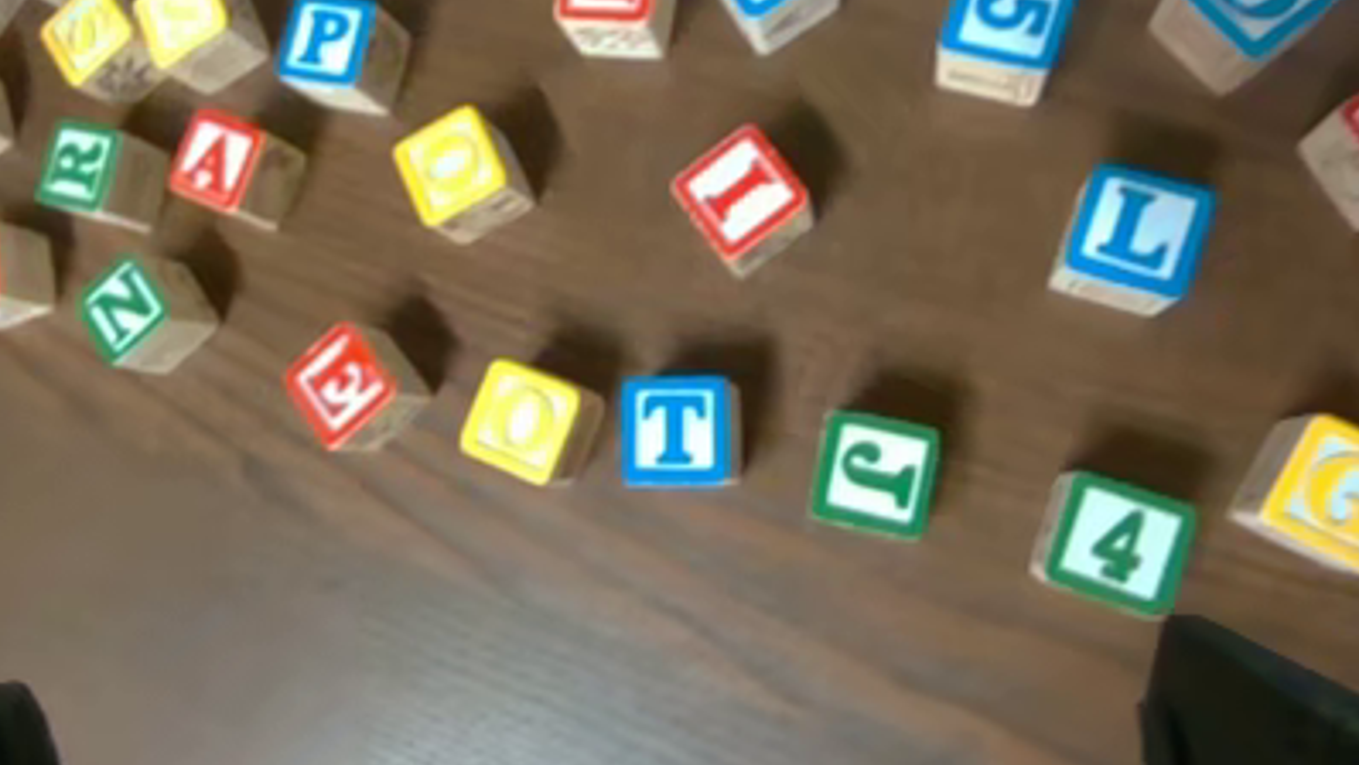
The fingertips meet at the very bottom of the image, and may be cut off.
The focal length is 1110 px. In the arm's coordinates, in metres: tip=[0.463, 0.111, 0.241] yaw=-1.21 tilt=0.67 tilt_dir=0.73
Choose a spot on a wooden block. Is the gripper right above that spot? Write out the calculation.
Wooden block: pixel (1336, 493)
Spot straight below the gripper: (790, 605)
Offset right in the image ≈ 0.134 m
Offset up in the image ≈ 0.031 m
Image right, in the arm's axes = (cos(yaw), sin(yaw)) = (cos(-1.21), sin(-1.21)) = (0.353, -0.936)
Image up, in the arm's axes = (-sin(yaw), cos(yaw)) = (0.936, 0.353)
Move = offset right × image right + offset up × image up = 0.134 × (0.353, -0.936) + 0.031 × (0.936, 0.353) = (0.076, -0.114) m
New position = tip + move = (0.463, 0.111) + (0.076, -0.114) = (0.539, -0.003) m
Distance to move = √(0.076² + (-0.114)²) = 0.137 m
Lined up (within 0.02 m)? 0.137 ≥ 0.02, so no
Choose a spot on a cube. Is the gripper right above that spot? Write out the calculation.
Cube: pixel (1002, 35)
Spot straight below the gripper: (790, 605)
Offset right in the image ≈ 0.065 m
Offset up in the image ≈ 0.156 m
Image right, in the arm's axes = (cos(yaw), sin(yaw)) = (cos(-1.21), sin(-1.21)) = (0.353, -0.936)
Image up, in the arm's axes = (-sin(yaw), cos(yaw)) = (0.936, 0.353)
Move = offset right × image right + offset up × image up = 0.065 × (0.353, -0.936) + 0.156 × (0.936, 0.353) = (0.169, -0.006) m
New position = tip + move = (0.463, 0.111) + (0.169, -0.006) = (0.632, 0.105) m
Distance to move = √(0.169² + (-0.006)²) = 0.169 m
Lined up (within 0.02 m)? 0.169 ≥ 0.02, so no
